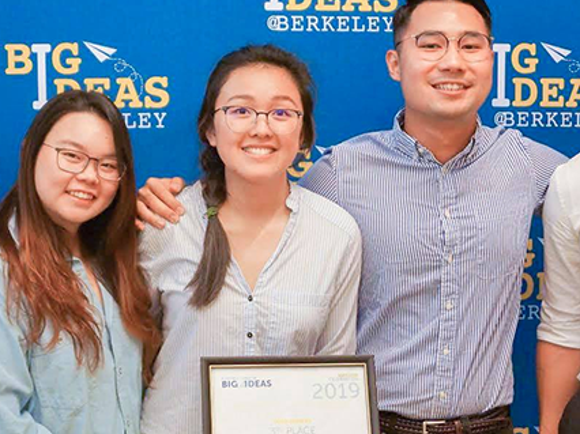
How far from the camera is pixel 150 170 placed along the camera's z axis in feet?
8.51

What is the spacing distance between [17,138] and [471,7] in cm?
142

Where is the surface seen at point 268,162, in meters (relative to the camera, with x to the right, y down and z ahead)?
(-0.05, -0.13, 1.89)

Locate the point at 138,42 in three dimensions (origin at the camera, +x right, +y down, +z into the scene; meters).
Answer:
(-0.48, -0.55, 2.51)

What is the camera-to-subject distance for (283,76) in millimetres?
1956

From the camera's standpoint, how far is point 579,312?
7.24 ft

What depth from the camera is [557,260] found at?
7.22 feet

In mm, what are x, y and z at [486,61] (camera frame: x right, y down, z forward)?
(504, -398, 2110)

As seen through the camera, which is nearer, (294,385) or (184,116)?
(294,385)

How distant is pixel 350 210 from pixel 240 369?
1.93ft

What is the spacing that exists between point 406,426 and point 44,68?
1.52 meters

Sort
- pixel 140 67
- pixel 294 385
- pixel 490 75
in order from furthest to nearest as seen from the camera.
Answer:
pixel 140 67, pixel 490 75, pixel 294 385

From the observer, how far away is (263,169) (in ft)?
6.15

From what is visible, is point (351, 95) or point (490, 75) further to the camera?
point (351, 95)

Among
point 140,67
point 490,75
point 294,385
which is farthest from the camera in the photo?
point 140,67

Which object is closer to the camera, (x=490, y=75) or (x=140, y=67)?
(x=490, y=75)

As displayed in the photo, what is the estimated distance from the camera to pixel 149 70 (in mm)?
2531

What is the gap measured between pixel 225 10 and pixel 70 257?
3.46 feet

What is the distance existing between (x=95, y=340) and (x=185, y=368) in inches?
8.9

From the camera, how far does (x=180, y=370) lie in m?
1.87

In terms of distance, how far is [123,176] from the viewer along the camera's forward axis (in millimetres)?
1890

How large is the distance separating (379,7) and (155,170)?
886mm

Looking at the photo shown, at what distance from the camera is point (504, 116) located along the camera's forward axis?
2707 mm
